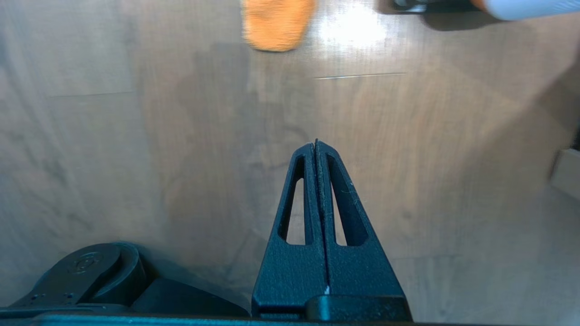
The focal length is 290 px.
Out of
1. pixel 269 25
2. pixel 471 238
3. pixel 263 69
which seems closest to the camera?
pixel 269 25

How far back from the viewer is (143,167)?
1.488 ft

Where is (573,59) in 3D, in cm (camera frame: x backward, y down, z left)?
(-39.8, -13.9, -39.5)

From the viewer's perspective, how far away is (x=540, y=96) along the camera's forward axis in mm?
415

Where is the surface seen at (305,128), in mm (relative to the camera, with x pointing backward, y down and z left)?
(-431, -47, -24)

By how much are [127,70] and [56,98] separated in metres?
0.117

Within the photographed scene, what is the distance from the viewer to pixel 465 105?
0.420m

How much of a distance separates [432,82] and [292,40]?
20.6 centimetres

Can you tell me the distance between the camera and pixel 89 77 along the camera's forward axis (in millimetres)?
406

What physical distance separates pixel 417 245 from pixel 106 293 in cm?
48.6

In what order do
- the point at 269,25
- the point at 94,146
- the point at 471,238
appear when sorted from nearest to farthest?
the point at 269,25
the point at 94,146
the point at 471,238

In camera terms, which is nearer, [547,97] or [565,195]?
[547,97]

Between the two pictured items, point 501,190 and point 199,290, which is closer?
point 501,190

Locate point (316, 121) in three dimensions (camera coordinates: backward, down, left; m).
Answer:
(-0.426, -0.057, -0.040)

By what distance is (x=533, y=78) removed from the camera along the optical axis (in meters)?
0.407

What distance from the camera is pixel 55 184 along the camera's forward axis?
1.528 feet

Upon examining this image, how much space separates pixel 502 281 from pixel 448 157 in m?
0.286

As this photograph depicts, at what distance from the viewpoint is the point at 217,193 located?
0.467 meters

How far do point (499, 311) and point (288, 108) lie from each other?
565 millimetres

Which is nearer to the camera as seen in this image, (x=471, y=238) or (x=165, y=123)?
(x=165, y=123)

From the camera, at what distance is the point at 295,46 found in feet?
1.239

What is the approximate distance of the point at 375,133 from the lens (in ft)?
1.423

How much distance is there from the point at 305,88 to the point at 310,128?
5.9 centimetres
